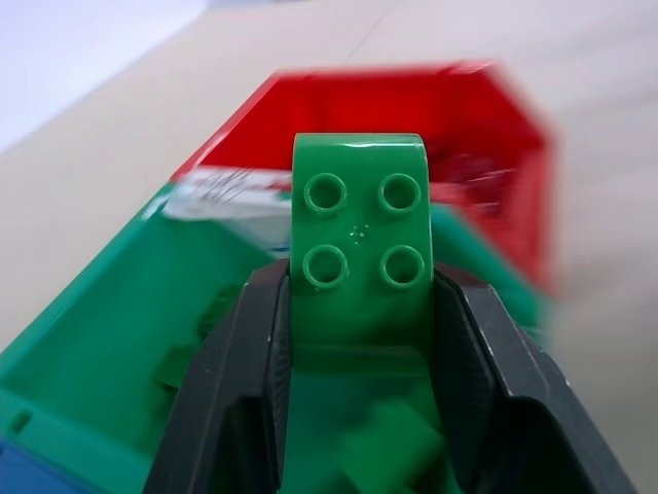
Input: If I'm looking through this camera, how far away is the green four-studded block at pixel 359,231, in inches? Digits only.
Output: 3.3
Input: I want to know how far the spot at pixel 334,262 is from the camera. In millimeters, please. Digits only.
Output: 83
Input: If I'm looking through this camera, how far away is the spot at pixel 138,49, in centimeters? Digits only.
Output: 63.3
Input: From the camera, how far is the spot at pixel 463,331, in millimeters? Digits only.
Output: 66
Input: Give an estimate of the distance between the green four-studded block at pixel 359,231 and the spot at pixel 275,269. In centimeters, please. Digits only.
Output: 1.9
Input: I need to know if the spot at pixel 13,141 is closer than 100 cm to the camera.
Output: Yep.
